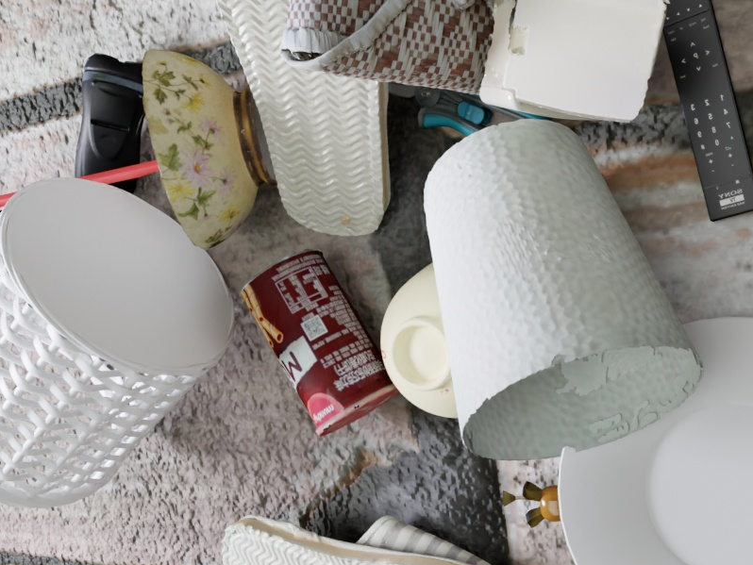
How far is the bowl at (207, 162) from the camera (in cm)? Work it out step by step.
Edge pixels: (154, 49), (209, 249)
Physical size ≈ 15.0 cm
Size in the image = √((209 - 154)² + (249 - 49)²) = 207 px
Focal length ≈ 870 px
Distance = focal length · physical size / size in the image = 870 · 15.0 / 207 = 63.0 cm
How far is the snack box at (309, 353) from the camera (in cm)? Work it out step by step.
Edge pixels: (277, 263), (361, 417)
Physical size ≈ 12.9 cm
Size in the image = √((361 - 277)² + (417 - 263)²) = 175 px
Distance = focal length · physical size / size in the image = 870 · 12.9 / 175 = 64.1 cm
